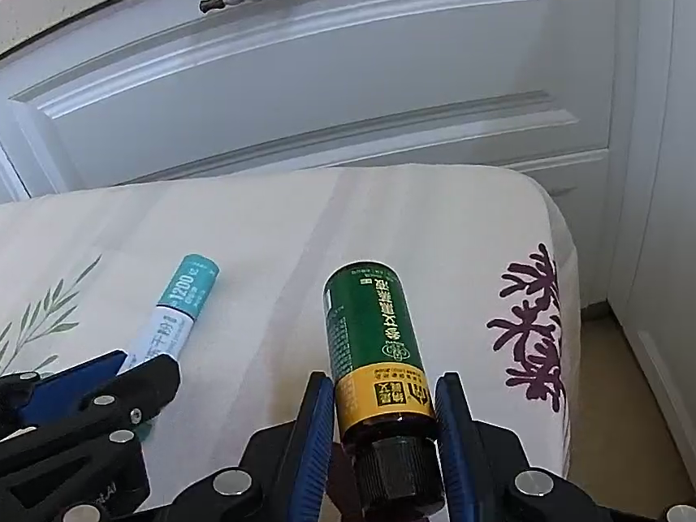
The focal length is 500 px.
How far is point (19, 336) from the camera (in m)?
0.221
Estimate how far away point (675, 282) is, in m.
0.571
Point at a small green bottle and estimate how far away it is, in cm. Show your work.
Pixel: (375, 347)
Edges: (336, 400), (427, 383)
Span in the image = sqrt((427 - 336)^2 + (400 - 383)^2) = 93 px
True span ≈ 2.2 cm
Depth = focal length * true span / span in the image = 500 * 2.2 / 93 = 11.8 cm
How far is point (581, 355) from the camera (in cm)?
82.2
